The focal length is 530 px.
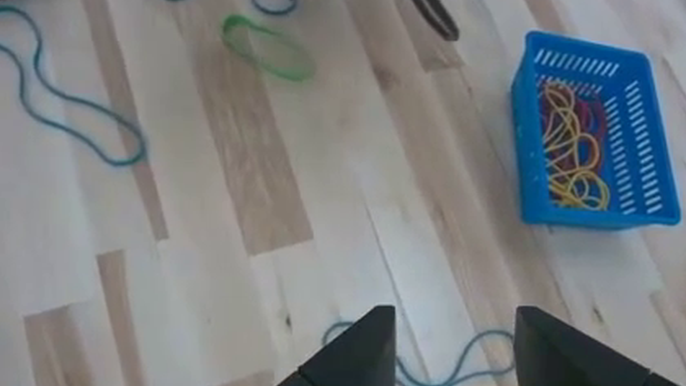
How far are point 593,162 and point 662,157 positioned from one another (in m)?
0.05

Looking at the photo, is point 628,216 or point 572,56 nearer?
point 628,216

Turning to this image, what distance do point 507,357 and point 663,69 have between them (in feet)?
1.13

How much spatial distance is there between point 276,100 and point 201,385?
20.7cm

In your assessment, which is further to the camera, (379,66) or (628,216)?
(379,66)

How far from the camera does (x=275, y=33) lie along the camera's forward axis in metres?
0.44

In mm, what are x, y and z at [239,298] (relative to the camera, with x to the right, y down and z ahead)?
(-66, 68, 348)

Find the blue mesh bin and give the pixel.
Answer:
(598, 130)

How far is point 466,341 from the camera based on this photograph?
0.36 metres

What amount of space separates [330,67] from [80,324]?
25.1 cm

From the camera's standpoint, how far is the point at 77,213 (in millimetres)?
354

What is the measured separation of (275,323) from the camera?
345mm

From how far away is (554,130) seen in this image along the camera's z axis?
0.43 m

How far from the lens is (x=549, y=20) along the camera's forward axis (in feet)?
1.63

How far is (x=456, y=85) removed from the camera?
44.7 centimetres

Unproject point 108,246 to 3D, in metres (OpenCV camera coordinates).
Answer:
(-0.145, 0.034, 0.349)

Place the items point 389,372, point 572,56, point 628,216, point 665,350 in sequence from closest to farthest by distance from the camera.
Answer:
point 389,372 → point 628,216 → point 665,350 → point 572,56

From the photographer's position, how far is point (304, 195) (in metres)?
0.38
